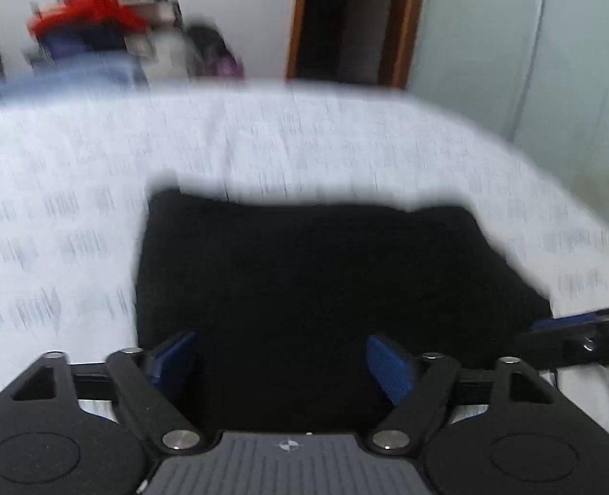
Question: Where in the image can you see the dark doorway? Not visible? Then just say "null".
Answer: 350,2

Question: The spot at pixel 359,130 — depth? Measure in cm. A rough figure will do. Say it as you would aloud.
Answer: Fifty-four centimetres.

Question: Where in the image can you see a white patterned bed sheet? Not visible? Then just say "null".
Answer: 28,228

